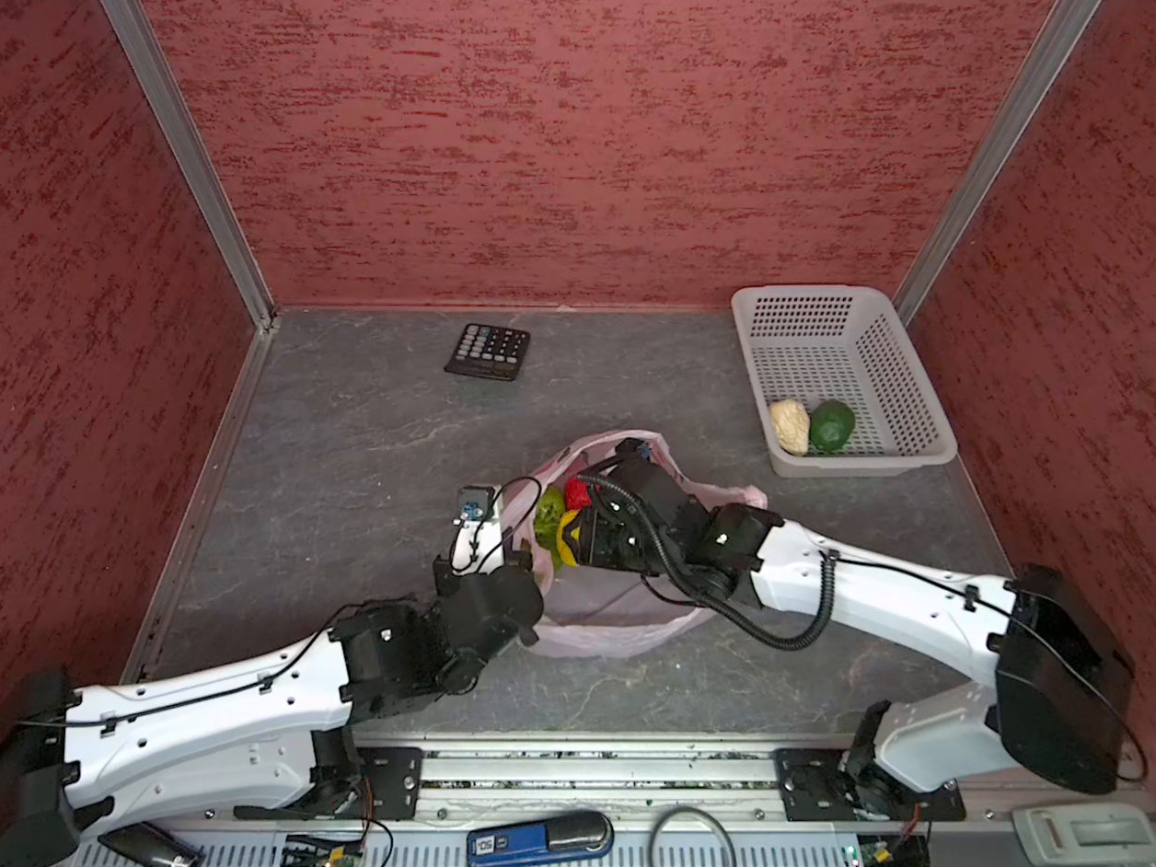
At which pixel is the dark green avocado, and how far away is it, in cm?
(832, 424), 100.1 cm
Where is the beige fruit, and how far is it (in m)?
(791, 422), 1.012 m
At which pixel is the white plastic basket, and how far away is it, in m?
(849, 344), 1.181 m
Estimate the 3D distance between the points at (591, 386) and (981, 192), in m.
0.69
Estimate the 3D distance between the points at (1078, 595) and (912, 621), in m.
0.11
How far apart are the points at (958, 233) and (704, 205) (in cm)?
43.3
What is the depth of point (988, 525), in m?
1.03
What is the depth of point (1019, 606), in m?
0.45
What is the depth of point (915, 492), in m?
1.00
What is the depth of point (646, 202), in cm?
108.3
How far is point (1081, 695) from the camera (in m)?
0.42
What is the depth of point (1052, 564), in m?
0.89
